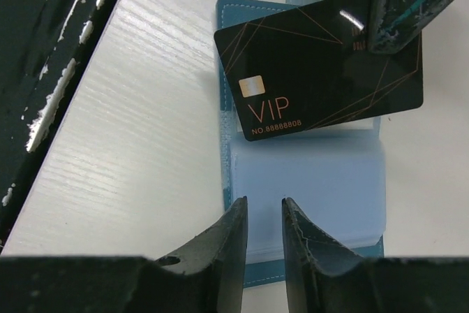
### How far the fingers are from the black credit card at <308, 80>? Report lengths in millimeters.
61

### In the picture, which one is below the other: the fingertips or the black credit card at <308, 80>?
The fingertips.

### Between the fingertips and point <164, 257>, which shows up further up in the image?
The fingertips.

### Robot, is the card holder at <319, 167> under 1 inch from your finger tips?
No.

